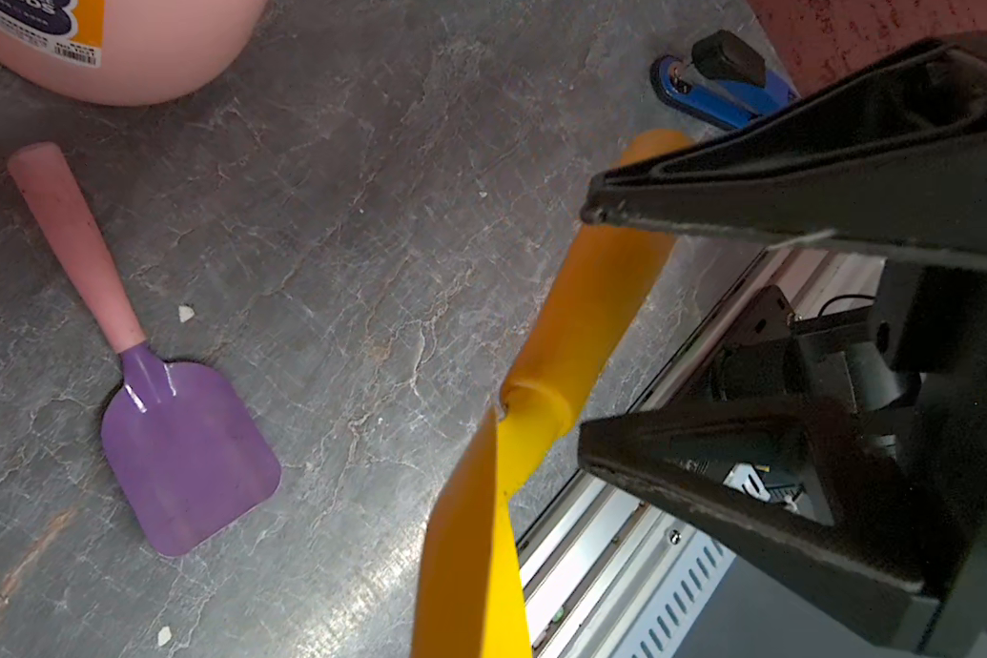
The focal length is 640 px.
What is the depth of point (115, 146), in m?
0.358
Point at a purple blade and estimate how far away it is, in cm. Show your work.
Location: (190, 455)
Edges: (125, 351), (226, 524)
Span in pixels = sqrt((226 - 125)**2 + (524 - 351)**2) = 200 px
True span ~ 9.9 cm
Distance from the camera = focal length * true span / span in pixels = 640 * 9.9 / 200 = 31.7 cm
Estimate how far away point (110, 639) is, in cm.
32.1
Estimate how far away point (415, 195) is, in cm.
43.5
